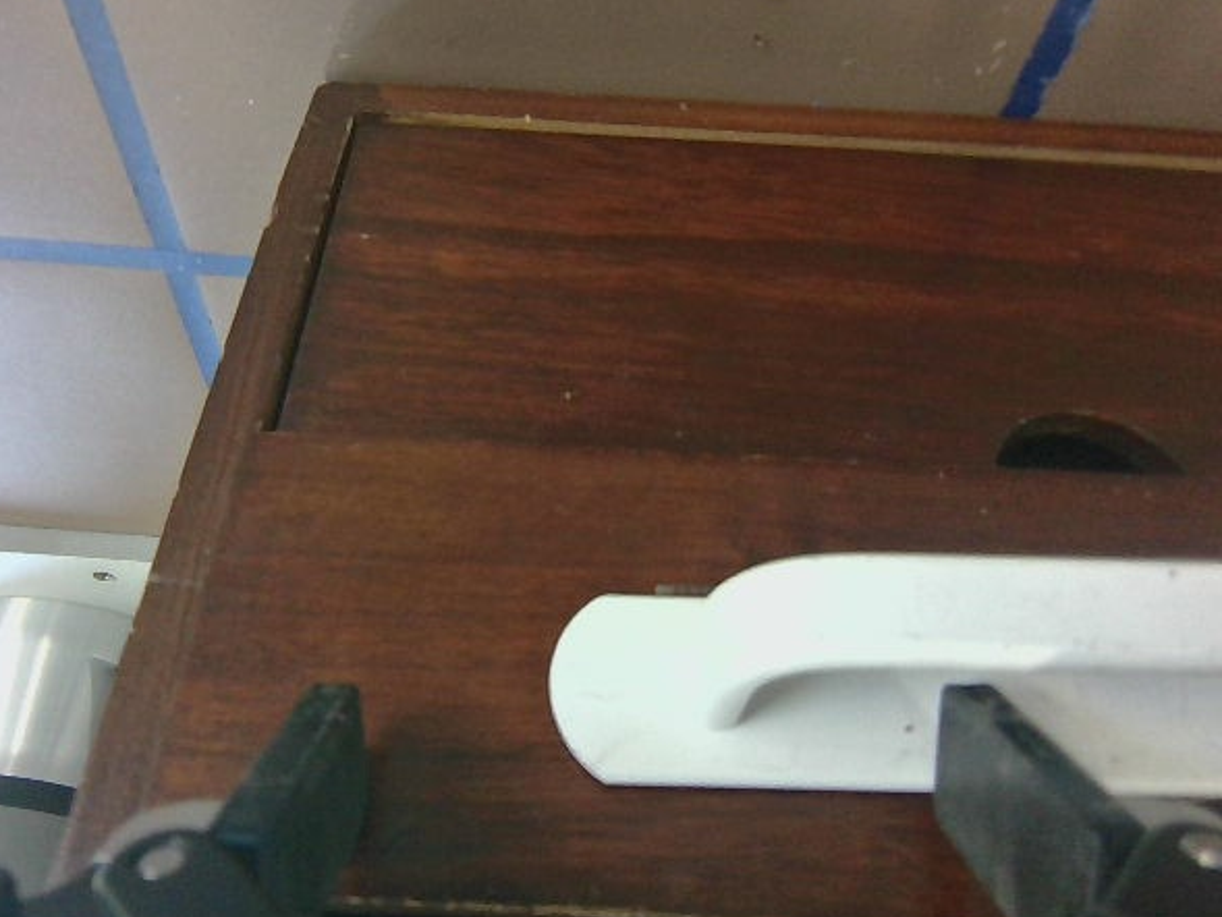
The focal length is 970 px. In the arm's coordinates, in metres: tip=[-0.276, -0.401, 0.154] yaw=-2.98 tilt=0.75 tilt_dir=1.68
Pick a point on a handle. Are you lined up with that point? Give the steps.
Handle: at (872, 664)
Spot straight below the gripper: (644, 679)
Gap right in the picture ≈ 0.030 m
Gap up in the picture ≈ 0.025 m
Picture right, in the arm's axes = (cos(yaw), sin(yaw)) = (cos(-2.98), sin(-2.98)) = (-0.987, -0.161)
Picture up, in the arm's axes = (-sin(yaw), cos(yaw)) = (0.161, -0.987)
Move = gap right × picture right + gap up × picture up = 0.030 × (-0.987, -0.161) + 0.025 × (0.161, -0.987) = (-0.026, -0.030) m
Target = tip + move = (-0.276, -0.401) + (-0.026, -0.030) = (-0.302, -0.431) m
Length of the move = √((-0.026)² + (-0.030)²) = 0.040 m
Lined up (within 0.02 m)? 0.040 ≥ 0.02, so no
